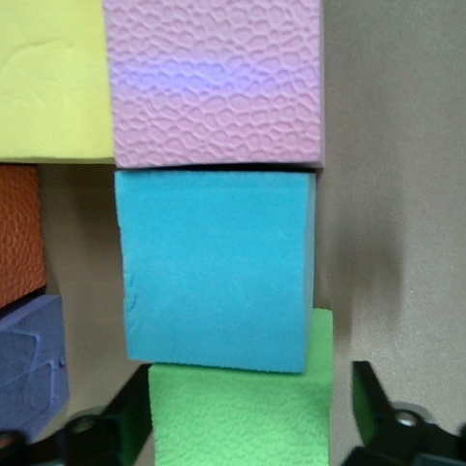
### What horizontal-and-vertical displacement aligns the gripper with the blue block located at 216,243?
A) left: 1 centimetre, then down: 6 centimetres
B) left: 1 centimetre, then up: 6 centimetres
B)

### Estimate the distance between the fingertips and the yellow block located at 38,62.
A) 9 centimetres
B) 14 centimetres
B)

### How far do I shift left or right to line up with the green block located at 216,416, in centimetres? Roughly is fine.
Left: 1 centimetre.

